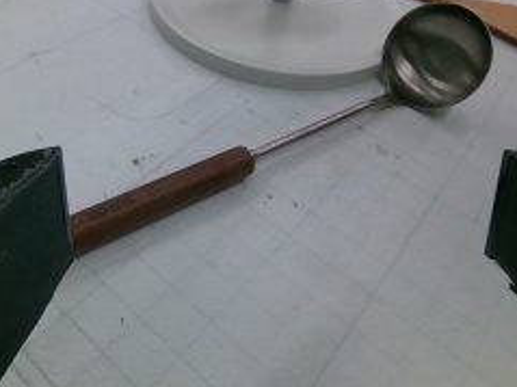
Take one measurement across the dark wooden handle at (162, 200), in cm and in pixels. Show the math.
Physical span ≈ 1.7 cm
Endpoints: (153, 182), (168, 213)
Apparent span = √((168 − 153)² + (213 − 182)²) = 34 px
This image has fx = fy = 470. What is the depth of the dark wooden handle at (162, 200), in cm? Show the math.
Distance from the camera = focal length × physical span ÷ apparent span = 470 × 1.7 ÷ 34 = 23.5 cm
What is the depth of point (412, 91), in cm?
31.2
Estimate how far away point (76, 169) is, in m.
0.249
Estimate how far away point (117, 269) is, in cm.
21.2
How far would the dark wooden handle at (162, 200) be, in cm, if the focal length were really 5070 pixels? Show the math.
Distance from the camera = focal length × physical span ÷ apparent span = 5070 × 1.7 ÷ 34 = 253.5 cm
